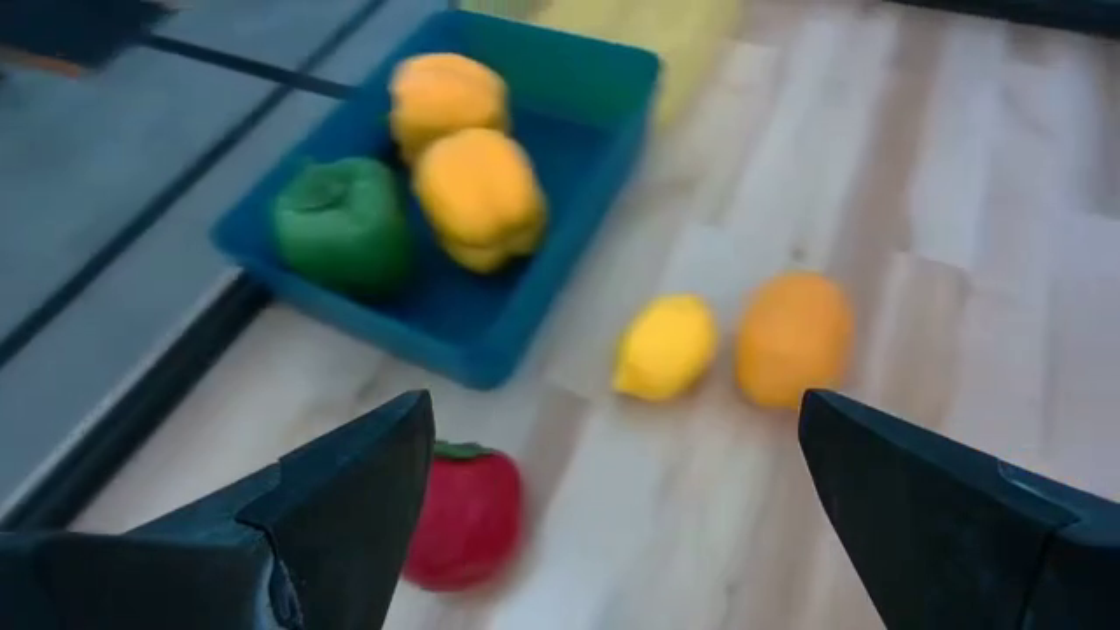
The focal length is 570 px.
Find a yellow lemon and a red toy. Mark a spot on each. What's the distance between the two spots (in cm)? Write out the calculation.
Yellow lemon: at (667, 345), depth ≈ 28.9 cm
Red toy: at (461, 513), depth ≈ 23.2 cm
Gap in the image plane ≈ 11.6 cm
Depth gap = 28.9 - 23.2 = 5.7 cm
Distance = √(gap in the image plane² + depth gap²) = √(11.6² + 5.7²) = 12.9 cm
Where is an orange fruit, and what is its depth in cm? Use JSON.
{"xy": [793, 336], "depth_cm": 27.9}
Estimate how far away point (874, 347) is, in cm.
32.8
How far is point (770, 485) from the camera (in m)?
0.289
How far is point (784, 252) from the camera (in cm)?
36.8
